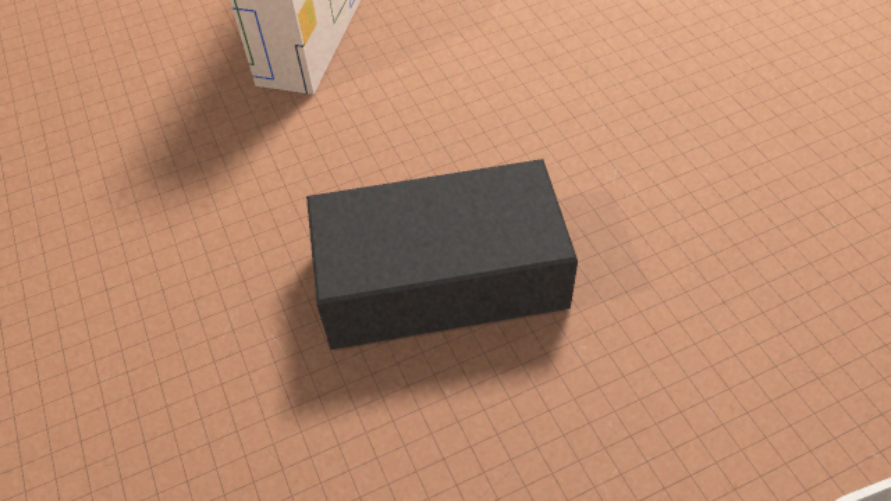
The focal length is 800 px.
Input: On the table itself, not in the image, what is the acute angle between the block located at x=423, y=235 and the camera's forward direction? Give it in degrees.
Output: Approximately 83 degrees
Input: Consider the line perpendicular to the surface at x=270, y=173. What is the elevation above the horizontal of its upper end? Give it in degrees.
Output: Approximately 90 degrees
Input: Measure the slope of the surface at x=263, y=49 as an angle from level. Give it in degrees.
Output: Approximately 90 degrees
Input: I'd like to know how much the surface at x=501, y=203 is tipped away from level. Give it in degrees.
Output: Approximately 0 degrees
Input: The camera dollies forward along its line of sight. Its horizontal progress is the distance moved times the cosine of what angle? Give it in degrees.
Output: Approximately 53 degrees
